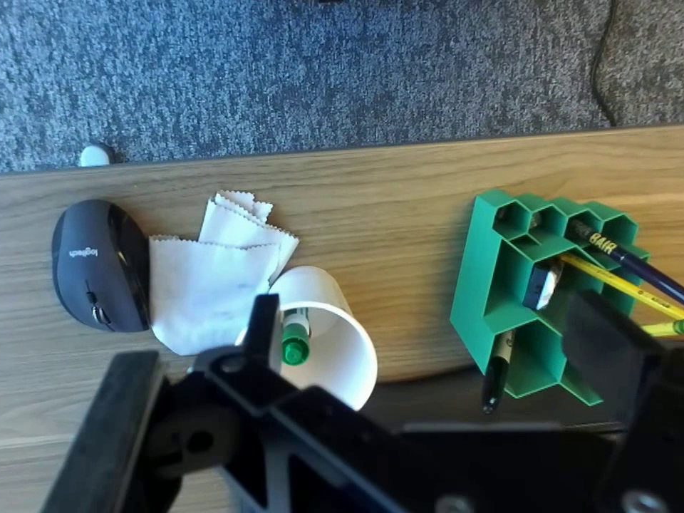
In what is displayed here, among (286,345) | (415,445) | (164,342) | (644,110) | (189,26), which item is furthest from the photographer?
(644,110)

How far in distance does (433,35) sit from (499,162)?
2.533 ft

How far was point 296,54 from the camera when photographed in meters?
1.066

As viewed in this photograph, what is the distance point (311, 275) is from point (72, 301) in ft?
0.575

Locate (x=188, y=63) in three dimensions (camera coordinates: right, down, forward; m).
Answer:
(-0.314, -0.395, 1.062)

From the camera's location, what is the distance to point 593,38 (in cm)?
107.7

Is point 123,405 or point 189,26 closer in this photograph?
point 123,405

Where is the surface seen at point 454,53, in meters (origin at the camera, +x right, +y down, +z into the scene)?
(0.231, -0.417, 1.075)

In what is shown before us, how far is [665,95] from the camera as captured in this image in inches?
43.75

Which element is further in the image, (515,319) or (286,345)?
(515,319)

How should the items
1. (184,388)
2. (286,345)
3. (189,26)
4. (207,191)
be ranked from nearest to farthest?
(184,388)
(286,345)
(207,191)
(189,26)

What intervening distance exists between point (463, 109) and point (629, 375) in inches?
41.37

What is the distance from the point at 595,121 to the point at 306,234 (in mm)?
950

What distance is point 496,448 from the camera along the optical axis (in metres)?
0.092

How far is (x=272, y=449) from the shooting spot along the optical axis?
95 mm

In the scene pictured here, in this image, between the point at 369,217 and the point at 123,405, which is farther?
the point at 369,217

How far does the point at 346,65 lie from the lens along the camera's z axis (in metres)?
1.076

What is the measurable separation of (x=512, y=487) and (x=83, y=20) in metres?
1.196

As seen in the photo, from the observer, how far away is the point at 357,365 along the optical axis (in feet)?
1.146

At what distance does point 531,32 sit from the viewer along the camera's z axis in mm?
1069

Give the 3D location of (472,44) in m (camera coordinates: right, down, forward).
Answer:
(0.265, -0.433, 1.072)

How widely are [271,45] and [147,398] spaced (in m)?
1.067

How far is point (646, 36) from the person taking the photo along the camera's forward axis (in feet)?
3.539
